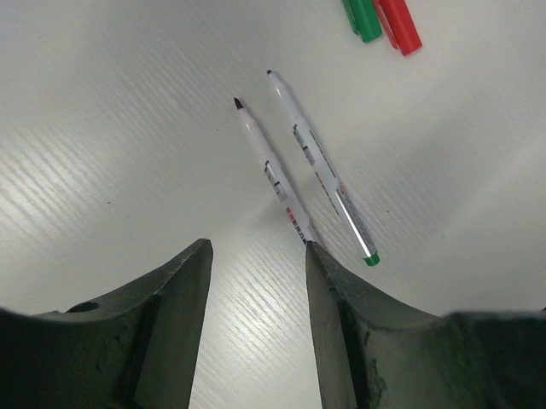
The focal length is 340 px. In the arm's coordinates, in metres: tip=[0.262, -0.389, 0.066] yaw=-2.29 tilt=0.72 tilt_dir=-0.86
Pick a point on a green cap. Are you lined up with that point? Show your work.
Green cap: at (372, 260)
Spot straight below the gripper: (265, 224)
Error right in the picture ≈ 0.065 m
Error up in the picture ≈ -0.023 m
Picture right, in the arm's axes = (cos(yaw), sin(yaw)) = (cos(-2.29), sin(-2.29)) = (-0.659, -0.752)
Picture up, in the arm's axes = (-sin(yaw), cos(yaw)) = (0.752, -0.659)
Move = error right × picture right + error up × picture up = 0.065 × (-0.659, -0.752) + (-0.023) × (0.752, -0.659) = (-0.060, -0.034) m
Target = tip + move = (0.262, -0.389) + (-0.060, -0.034) = (0.202, -0.423) m
Length of the move = √((-0.060)² + (-0.034)²) = 0.069 m
Lined up (within 0.02 m)? 0.069 ≥ 0.02, so no
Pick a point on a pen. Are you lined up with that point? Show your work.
Pen: at (328, 179)
Spot straight below the gripper: (265, 224)
Error right in the picture ≈ 0.036 m
Error up in the picture ≈ 0.027 m
Picture right, in the arm's axes = (cos(yaw), sin(yaw)) = (cos(-2.29), sin(-2.29)) = (-0.659, -0.752)
Picture up, in the arm's axes = (-sin(yaw), cos(yaw)) = (0.752, -0.659)
Move = error right × picture right + error up × picture up = 0.036 × (-0.659, -0.752) + 0.027 × (0.752, -0.659) = (-0.003, -0.045) m
Target = tip + move = (0.262, -0.389) + (-0.003, -0.045) = (0.259, -0.434) m
Length of the move = √((-0.003)² + (-0.045)²) = 0.045 m
Lined up (within 0.02 m)? 0.045 ≥ 0.02, so no
